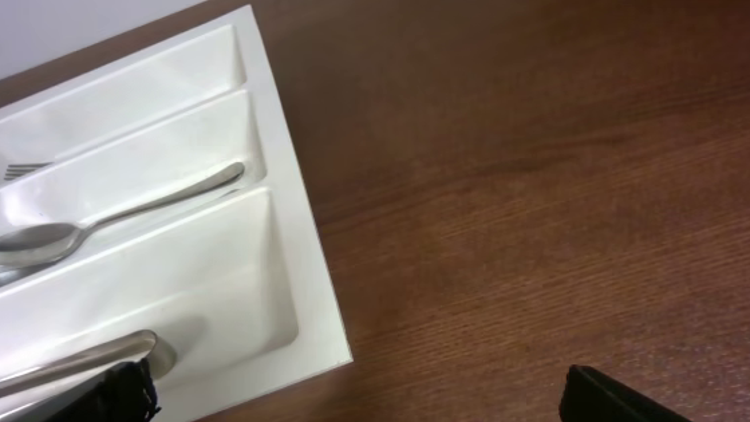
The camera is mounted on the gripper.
Which way, and how far, should the hand shift sideways to be centered on the spoon at (38, 245)? Use centimeters.
Probably 22.5 centimetres to the left.
If the end effector travels 50 centimetres straight along where it's pointed, does it stop short of the spoon at (38, 245)? (Y/N)
N
